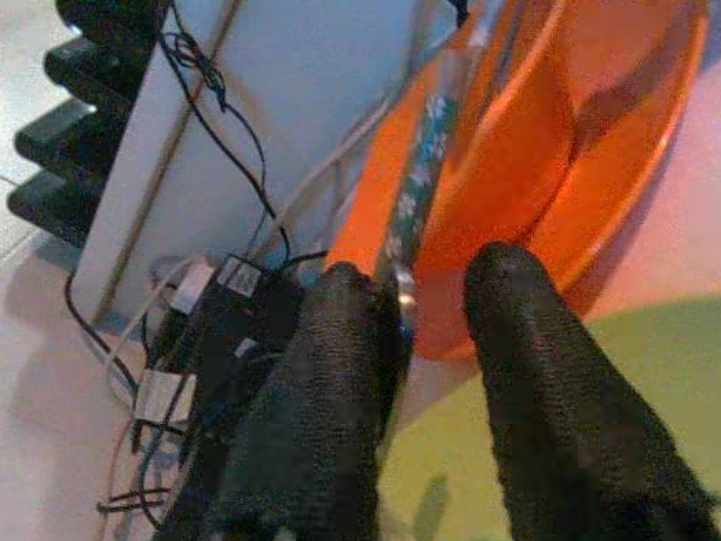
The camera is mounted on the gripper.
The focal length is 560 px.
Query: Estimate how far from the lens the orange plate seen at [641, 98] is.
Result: approx. 205 mm
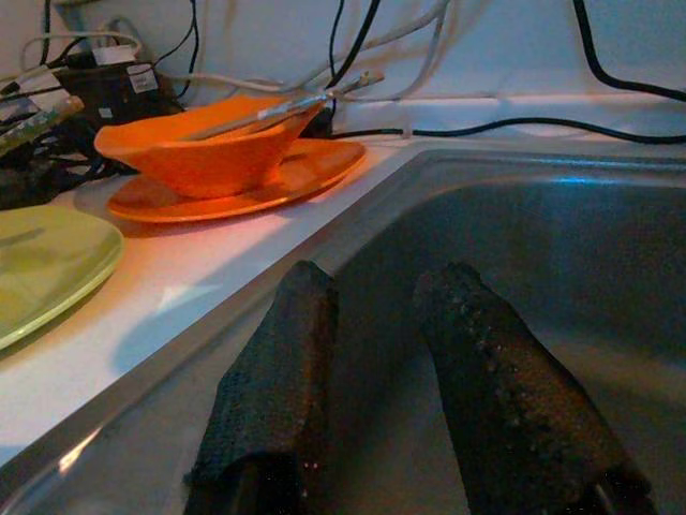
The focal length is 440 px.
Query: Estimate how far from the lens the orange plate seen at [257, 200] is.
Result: approx. 338 mm
